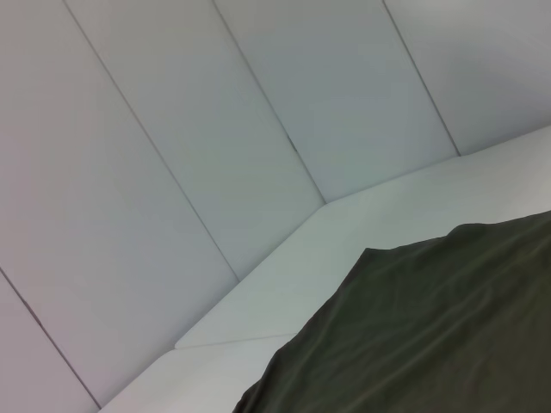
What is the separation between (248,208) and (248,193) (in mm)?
39

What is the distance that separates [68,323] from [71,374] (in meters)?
0.09

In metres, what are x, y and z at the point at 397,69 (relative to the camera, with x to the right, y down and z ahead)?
(0.251, -0.302, 1.128)

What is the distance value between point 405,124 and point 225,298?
558 millimetres

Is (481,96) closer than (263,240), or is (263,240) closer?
(481,96)

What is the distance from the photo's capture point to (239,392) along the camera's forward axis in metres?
0.68

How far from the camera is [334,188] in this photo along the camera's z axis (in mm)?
1396

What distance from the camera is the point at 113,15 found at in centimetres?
111.5

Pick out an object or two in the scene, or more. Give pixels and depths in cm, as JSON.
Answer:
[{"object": "shirt", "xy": [431, 326], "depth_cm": 55.4}]

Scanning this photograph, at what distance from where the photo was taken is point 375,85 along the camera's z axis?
3.855 ft

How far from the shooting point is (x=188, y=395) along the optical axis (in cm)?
76.5

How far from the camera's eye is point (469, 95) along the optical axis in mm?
1068

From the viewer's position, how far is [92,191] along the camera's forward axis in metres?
1.02

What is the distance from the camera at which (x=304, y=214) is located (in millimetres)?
1394

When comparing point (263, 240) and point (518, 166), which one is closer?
point (518, 166)

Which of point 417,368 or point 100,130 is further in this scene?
point 100,130

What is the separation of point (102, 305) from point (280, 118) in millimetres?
664

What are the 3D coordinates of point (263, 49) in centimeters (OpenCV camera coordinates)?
(-4.3, -39.8, 130.1)
